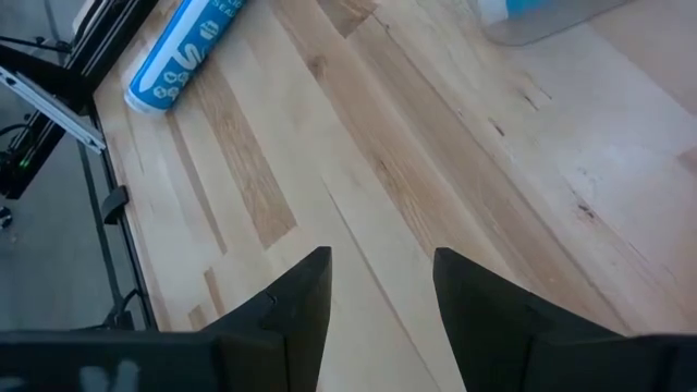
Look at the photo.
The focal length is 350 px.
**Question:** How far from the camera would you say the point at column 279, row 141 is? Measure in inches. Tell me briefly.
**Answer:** I'd say 13.9 inches.

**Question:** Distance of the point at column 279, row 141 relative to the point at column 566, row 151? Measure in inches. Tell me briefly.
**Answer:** Close to 9.7 inches.

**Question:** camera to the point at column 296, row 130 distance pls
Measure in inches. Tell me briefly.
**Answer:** About 13.5 inches.

